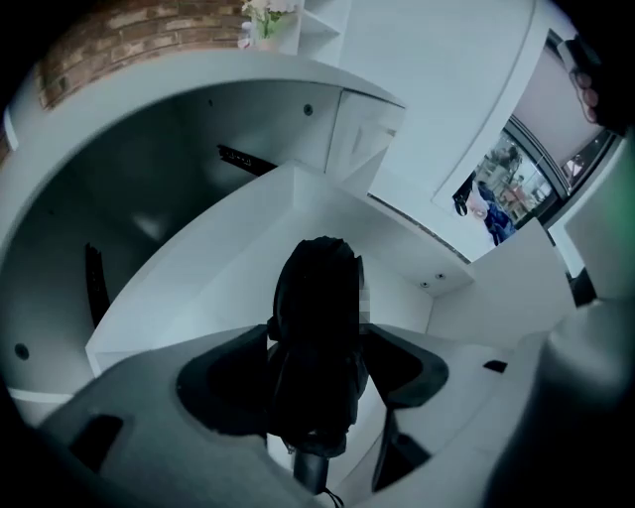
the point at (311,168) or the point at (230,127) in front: the point at (311,168)
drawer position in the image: (197,289)
